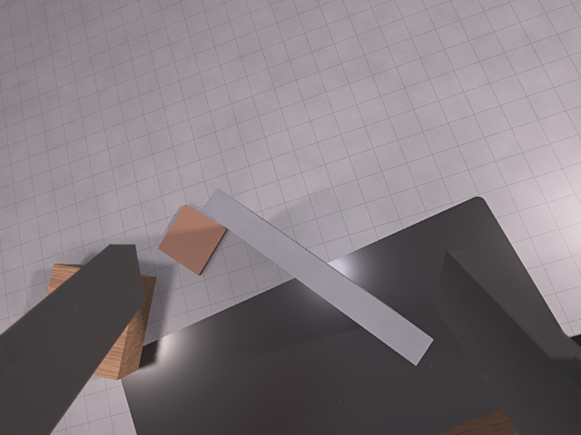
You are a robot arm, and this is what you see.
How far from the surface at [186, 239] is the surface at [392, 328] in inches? 13 in.
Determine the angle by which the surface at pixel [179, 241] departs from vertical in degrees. 90 degrees.
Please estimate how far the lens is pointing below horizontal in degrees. 77 degrees.
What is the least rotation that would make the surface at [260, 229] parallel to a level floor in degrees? 0 degrees.
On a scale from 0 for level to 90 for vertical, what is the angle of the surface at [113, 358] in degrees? 0 degrees.
